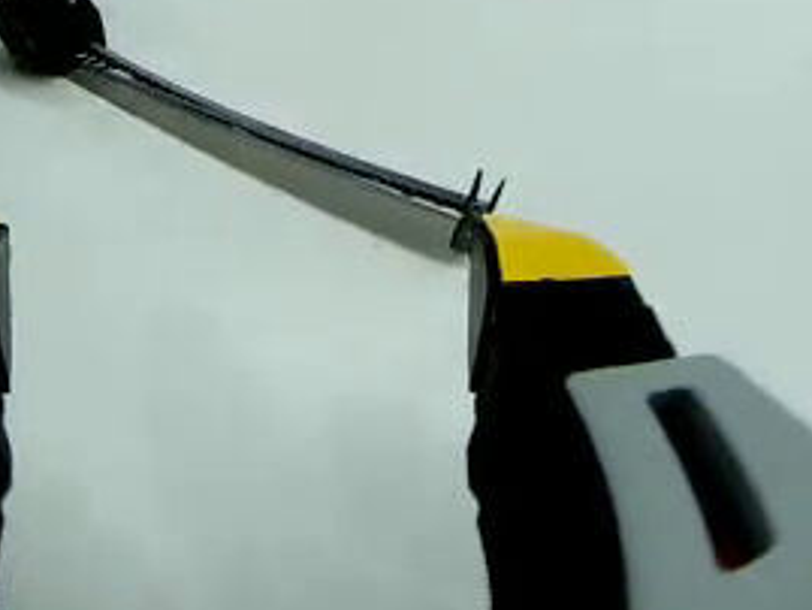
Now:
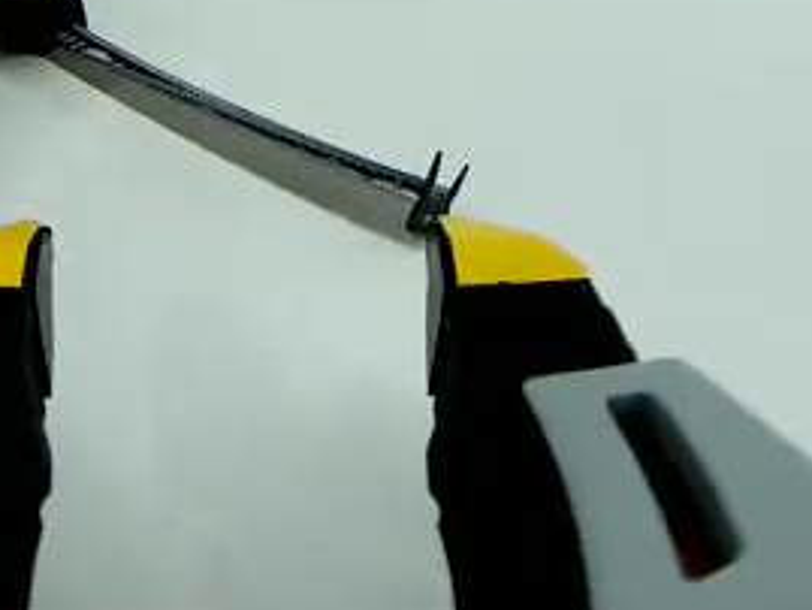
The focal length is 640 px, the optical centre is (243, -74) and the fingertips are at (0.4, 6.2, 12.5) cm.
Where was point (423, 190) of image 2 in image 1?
[465, 207]
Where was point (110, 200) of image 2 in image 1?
[132, 217]
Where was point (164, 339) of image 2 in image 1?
[197, 357]
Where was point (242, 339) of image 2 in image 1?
[280, 357]
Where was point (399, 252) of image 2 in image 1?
[441, 270]
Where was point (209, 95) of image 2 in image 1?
[240, 115]
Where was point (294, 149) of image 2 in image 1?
[332, 169]
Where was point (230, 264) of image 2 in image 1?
[267, 282]
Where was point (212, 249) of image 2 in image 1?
[248, 267]
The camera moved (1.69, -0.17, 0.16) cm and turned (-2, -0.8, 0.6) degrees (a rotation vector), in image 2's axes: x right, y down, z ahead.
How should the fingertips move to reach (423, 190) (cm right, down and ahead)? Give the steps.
Same point in image 1: (465, 207)
Lens distortion: too large to triangulate
Depth by eye ~ 17.8 cm
Right of the camera ~ 5.5 cm
Down from the camera ~ 8.0 cm
From the fingertips = (right, down, depth) - fingertips = (5.5, 8.0, 17.8) - (0.4, 6.2, 12.5) = (5.1, 1.8, 5.3) cm
Between the fingers? no
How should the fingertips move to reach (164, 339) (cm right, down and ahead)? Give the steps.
Same point in image 1: (197, 357)
Lens distortion: too large to triangulate
Depth by eye ~ 16.7 cm
Right of the camera ~ -2.4 cm
Down from the camera ~ 12.8 cm
From the fingertips = (right, down, depth) - fingertips = (-2.4, 12.8, 16.7) - (0.4, 6.2, 12.5) = (-2.8, 6.6, 4.2) cm
Between the fingers? no
